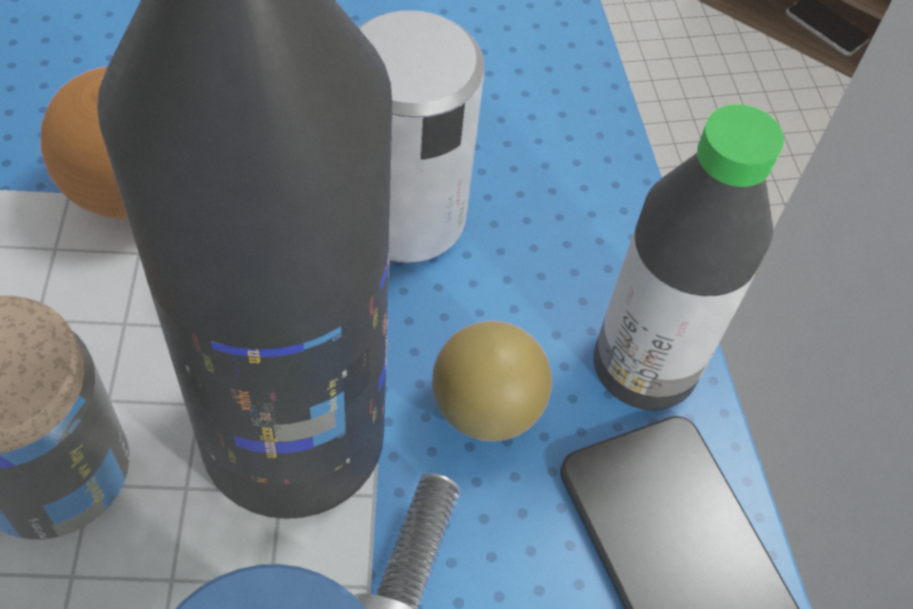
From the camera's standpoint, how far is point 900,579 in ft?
3.097

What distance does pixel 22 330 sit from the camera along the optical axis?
432mm

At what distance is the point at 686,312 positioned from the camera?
0.471 meters

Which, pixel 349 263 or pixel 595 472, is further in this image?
pixel 595 472

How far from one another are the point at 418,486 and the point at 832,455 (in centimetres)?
66.3

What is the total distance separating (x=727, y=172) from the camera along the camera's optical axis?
414 mm

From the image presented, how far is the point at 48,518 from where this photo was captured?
46.8cm

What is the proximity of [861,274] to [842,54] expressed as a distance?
46.68 inches

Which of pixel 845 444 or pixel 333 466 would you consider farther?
pixel 845 444

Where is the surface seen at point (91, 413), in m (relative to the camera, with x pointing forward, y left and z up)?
(0.443, 0.147, -0.044)

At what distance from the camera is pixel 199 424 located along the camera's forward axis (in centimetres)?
45.3

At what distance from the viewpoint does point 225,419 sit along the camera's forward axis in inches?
16.76

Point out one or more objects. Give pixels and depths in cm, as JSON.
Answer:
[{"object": "ball", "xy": [492, 381], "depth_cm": 49.0}, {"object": "can", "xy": [429, 127], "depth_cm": 49.2}]

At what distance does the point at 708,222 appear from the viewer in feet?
1.421

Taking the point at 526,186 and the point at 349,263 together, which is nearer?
the point at 349,263

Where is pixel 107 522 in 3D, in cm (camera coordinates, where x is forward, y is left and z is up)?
(49.8, 15.8, -9.9)

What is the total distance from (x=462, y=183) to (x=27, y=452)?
240mm

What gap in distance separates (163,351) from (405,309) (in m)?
0.124
